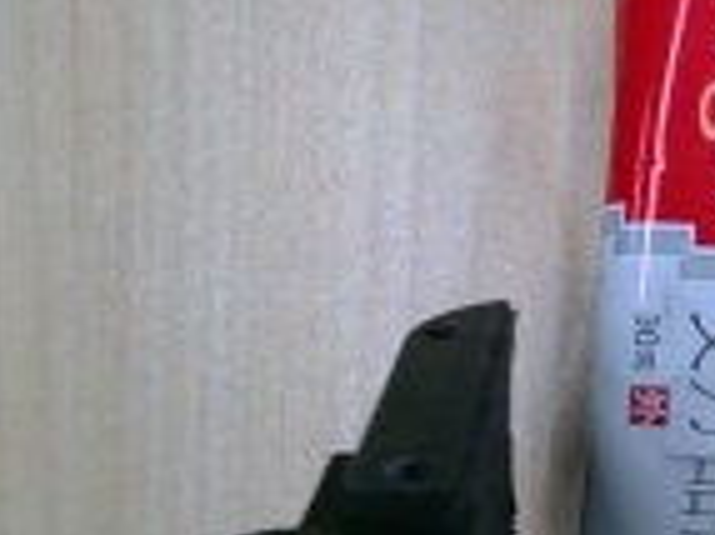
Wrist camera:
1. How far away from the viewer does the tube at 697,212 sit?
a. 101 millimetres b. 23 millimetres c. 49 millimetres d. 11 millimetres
a
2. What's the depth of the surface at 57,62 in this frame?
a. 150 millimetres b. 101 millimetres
a
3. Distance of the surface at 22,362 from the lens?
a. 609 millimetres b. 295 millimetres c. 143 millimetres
c
